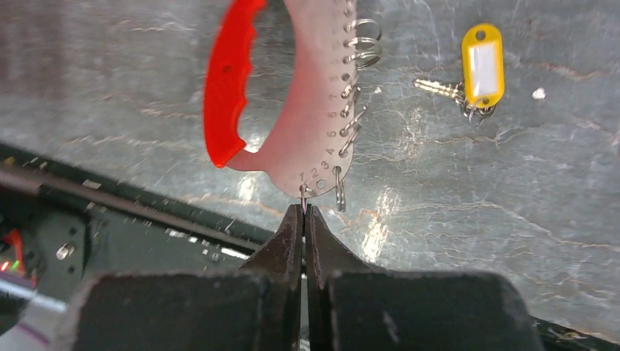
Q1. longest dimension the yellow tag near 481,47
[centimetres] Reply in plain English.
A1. About 4.9 cm, I think.

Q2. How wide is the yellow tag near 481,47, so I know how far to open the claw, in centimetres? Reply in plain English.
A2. About 2.2 cm, judging by the image.

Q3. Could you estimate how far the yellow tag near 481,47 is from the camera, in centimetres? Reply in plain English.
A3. About 18.8 cm.

